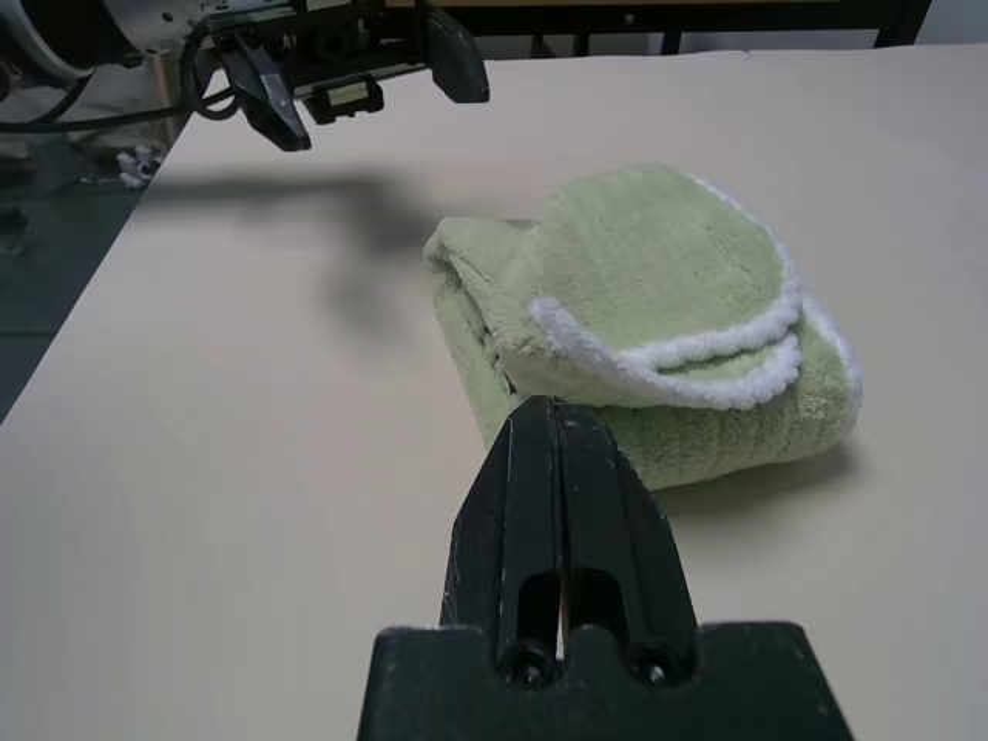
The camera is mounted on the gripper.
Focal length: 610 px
Prompt: Width across the towel at pixel (646, 304), please.
[1] 5.2 inches [2] 2.7 inches [3] 1.4 inches
Response: 1

Prompt: Work out how far the towel at pixel (646, 304) is from the camera's viewpoint.
[1] 8.0 inches [2] 5.5 inches
Response: 1

